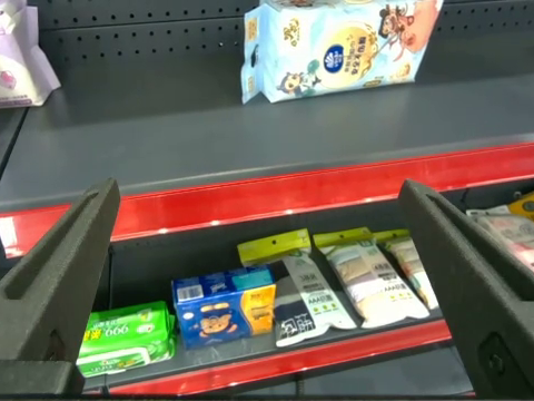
Would it be wrong to deny that the pale blue tissue pack @ 327,46 is to the left of the green wipes pack @ 129,335, from the camera's perspective?
a) no
b) yes
=> a) no
An instruction says 'move ___ from the pale blue tissue pack @ 327,46 to reach the green wipes pack @ 129,335' in the camera's view. Which word would make it wrong, right or left?
a) left
b) right
=> b) right
